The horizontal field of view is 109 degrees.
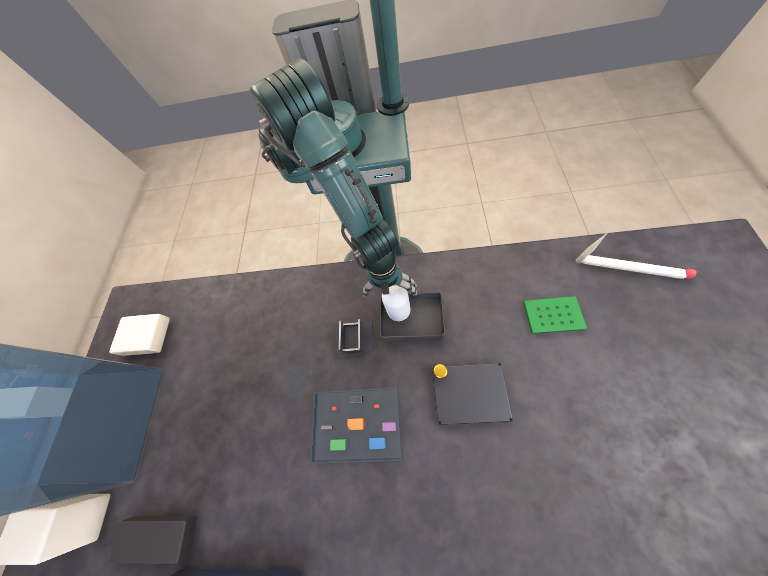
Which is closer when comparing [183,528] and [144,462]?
[183,528]

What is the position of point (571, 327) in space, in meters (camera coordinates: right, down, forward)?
(0.503, 0.106, 0.747)

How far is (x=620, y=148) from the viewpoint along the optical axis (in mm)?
2003

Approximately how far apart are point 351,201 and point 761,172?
2.832 m

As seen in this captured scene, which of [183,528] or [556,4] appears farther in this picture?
[556,4]

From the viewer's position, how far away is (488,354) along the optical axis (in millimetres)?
759

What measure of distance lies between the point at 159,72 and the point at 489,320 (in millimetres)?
3892

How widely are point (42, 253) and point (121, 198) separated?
2.475 ft

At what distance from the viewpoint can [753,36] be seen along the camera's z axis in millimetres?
1728

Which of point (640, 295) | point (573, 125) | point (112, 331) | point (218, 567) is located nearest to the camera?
point (218, 567)

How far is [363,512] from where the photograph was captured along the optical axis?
65.6 centimetres

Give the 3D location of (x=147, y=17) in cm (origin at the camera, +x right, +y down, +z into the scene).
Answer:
(-201.9, -231.0, 237.6)

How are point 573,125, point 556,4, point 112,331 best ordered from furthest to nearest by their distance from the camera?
point 556,4
point 573,125
point 112,331

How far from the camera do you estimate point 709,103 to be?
2006 millimetres

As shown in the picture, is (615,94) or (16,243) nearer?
(16,243)

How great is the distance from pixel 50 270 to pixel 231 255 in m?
1.093

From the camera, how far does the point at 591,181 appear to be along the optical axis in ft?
6.319

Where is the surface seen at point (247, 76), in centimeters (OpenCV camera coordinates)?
(-138.3, -214.4, 282.1)

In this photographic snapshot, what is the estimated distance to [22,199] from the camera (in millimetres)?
1736

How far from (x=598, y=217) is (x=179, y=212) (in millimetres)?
3176

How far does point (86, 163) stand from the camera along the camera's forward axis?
6.916 ft

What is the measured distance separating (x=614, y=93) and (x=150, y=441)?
3.503 meters

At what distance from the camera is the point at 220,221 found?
224.8 cm
